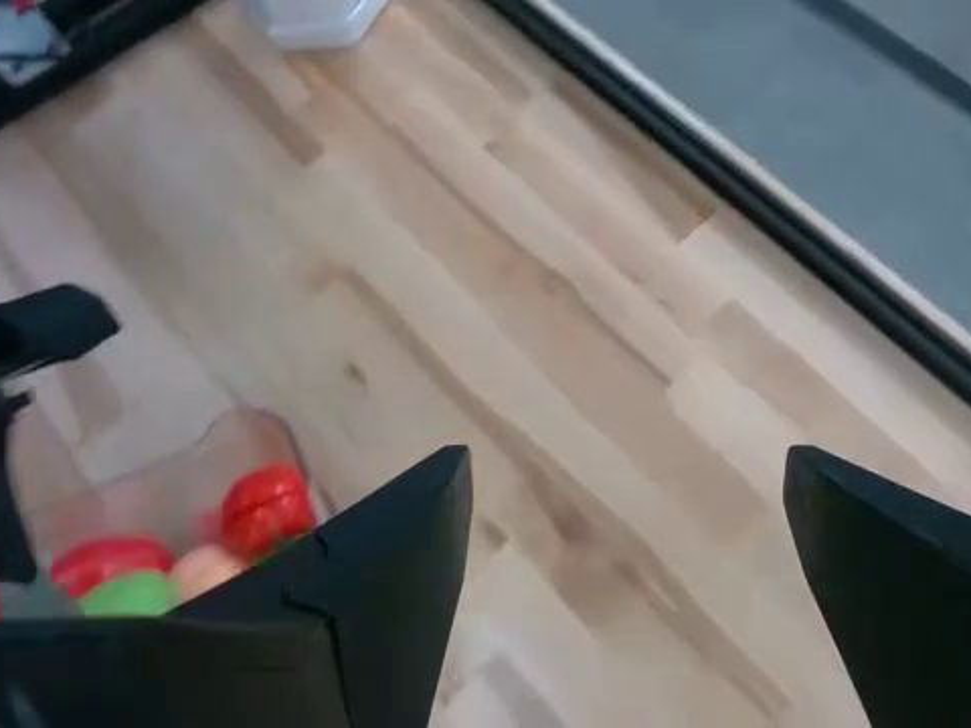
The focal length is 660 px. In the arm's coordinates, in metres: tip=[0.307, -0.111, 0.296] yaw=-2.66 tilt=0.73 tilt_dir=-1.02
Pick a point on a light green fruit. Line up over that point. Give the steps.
Light green fruit: pixel (138, 595)
Going straight down, the gripper lands at: (631, 580)
Gap right in the picture ~ -0.244 m
Gap up in the picture ~ -0.014 m
Picture right, in the arm's axes = (cos(yaw), sin(yaw)) = (cos(-2.66), sin(-2.66)) = (-0.886, -0.463)
Picture up, in the arm's axes = (-sin(yaw), cos(yaw)) = (0.463, -0.886)
Move = gap right * picture right + gap up * picture up = -0.244 * (-0.886, -0.463) + (-0.014) * (0.463, -0.886) = (0.210, 0.125) m
New position = tip + move = (0.307, -0.111) + (0.210, 0.125) = (0.517, 0.014) m
Distance to move = sqrt(0.210**2 + 0.125**2) = 0.244 m
Lined up before the move (within 0.02 m)? 0.244 >= 0.02, so no
